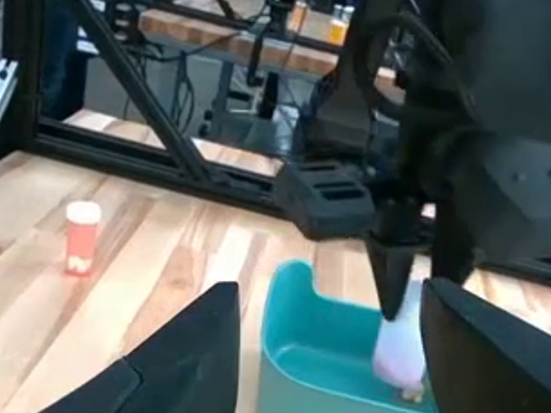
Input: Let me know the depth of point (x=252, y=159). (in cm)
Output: approximately 81.9 cm
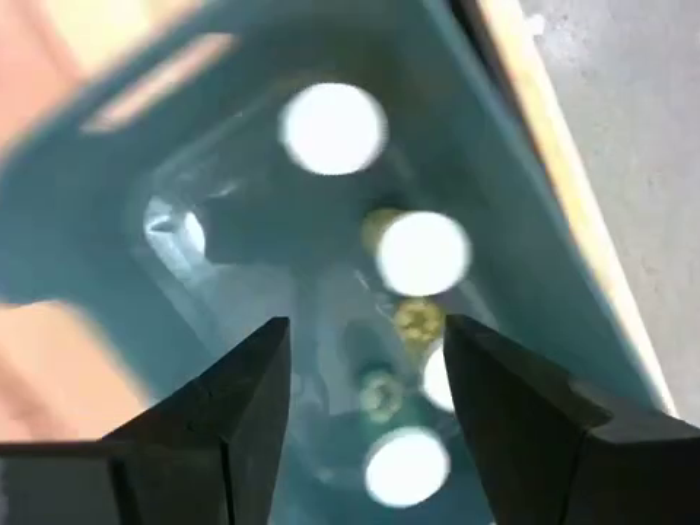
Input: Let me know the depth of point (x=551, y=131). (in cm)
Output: approximately 19.5 cm
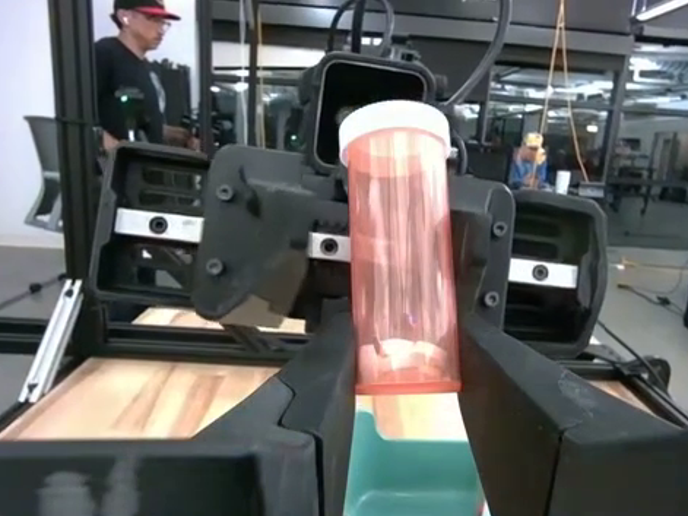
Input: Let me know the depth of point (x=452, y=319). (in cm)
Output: approximately 10.1 cm
